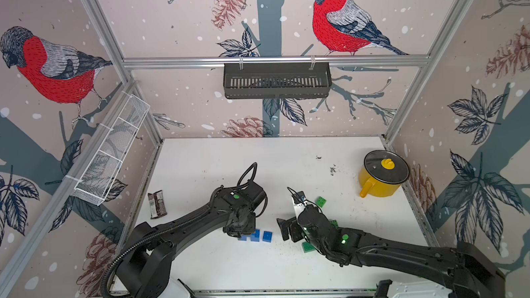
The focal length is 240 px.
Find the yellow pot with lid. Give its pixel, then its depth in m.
(383, 172), 0.945 m
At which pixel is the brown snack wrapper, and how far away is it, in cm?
(156, 204), 98.2 cm
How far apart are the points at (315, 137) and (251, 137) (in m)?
0.337
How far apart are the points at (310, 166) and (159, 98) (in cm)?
75.7
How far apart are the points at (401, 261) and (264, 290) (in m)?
0.476
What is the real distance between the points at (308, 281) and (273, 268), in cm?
12.2
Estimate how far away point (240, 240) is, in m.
0.891
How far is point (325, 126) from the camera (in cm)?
122.9
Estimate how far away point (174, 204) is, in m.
0.987
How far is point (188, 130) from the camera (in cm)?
123.8
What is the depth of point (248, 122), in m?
1.212
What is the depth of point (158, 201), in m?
0.991
